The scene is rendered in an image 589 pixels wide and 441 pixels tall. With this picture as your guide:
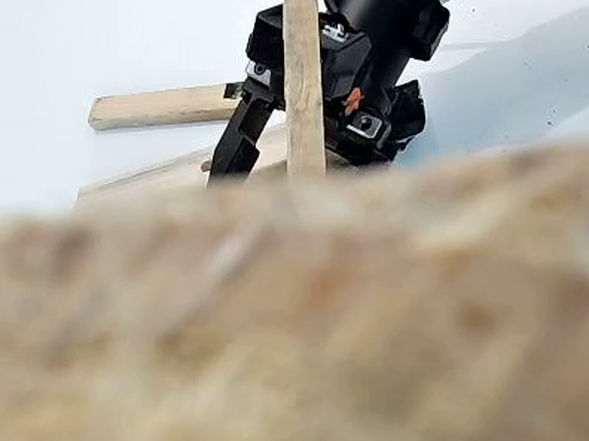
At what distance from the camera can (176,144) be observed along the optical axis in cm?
33.0

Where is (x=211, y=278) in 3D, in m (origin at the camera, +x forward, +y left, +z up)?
(0.113, 0.021, -0.015)

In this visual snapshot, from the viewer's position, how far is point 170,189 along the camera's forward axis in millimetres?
307

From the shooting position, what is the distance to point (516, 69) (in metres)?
0.29

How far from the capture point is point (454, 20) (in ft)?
1.06

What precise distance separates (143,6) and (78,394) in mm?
404

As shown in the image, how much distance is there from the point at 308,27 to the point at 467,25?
167 mm

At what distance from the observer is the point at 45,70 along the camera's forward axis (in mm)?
408

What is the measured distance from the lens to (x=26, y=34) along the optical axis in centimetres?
44.0

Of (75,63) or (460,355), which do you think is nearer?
(460,355)

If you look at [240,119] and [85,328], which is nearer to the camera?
[85,328]

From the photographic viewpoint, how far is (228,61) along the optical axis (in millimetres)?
360

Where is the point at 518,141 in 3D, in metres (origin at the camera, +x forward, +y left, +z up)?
(0.268, -0.129, 0.045)

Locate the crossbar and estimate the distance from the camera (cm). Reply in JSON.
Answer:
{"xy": [305, 70], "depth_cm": 19.4}

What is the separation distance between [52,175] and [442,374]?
13.65 inches

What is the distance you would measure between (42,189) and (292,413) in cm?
33.7

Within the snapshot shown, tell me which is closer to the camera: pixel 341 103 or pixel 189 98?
pixel 341 103

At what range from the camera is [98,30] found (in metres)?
0.42
